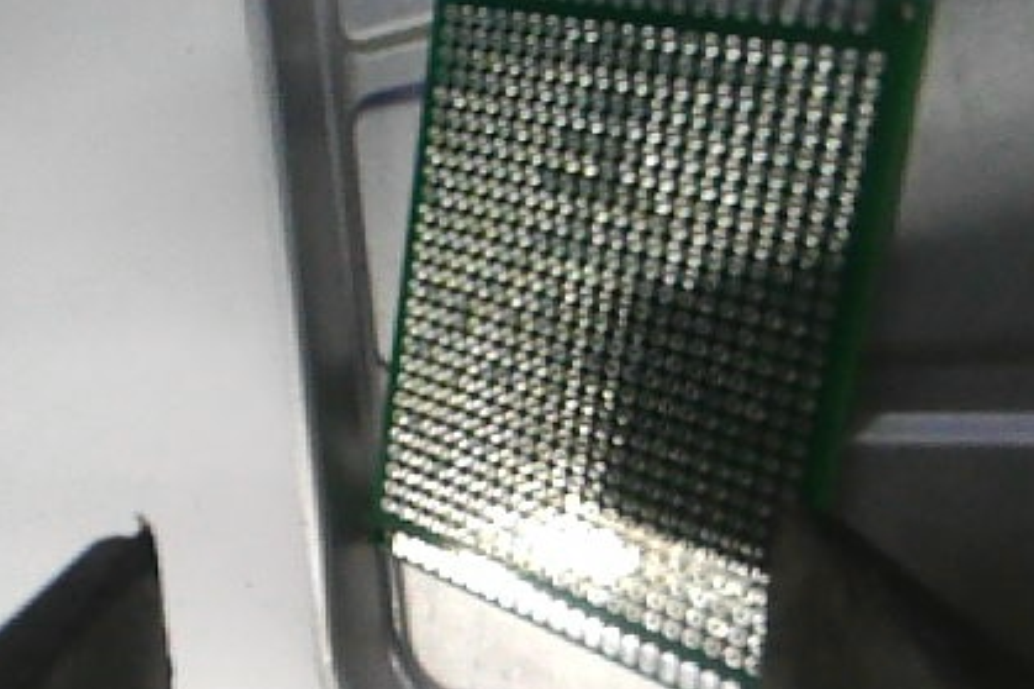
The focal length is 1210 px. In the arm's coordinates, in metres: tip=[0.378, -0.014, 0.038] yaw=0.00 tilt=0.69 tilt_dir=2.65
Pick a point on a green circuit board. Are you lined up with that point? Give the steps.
Green circuit board: pixel (657, 181)
Where the gripper would land if it went straight down: (625, 542)
Offset right in the picture ≈ 0.006 m
Offset up in the picture ≈ 0.041 m
Picture right, in the arm's axes = (cos(yaw), sin(yaw)) = (cos(0.00), sin(0.00)) = (1.000, 0.000)
Picture up, in the arm's axes = (-sin(yaw), cos(yaw)) = (0.000, 1.000)
Move = offset right · picture right + offset up · picture up = 0.006 · (1.000, 0.000) + 0.041 · (0.000, 1.000) = (0.006, 0.041) m
Target = tip + move = (0.378, -0.014) + (0.006, 0.041) = (0.384, 0.027) m
Length of the move = √(0.006² + 0.041²) = 0.041 m
Lined up (within 0.02 m)? 0.041 ≥ 0.02, so no
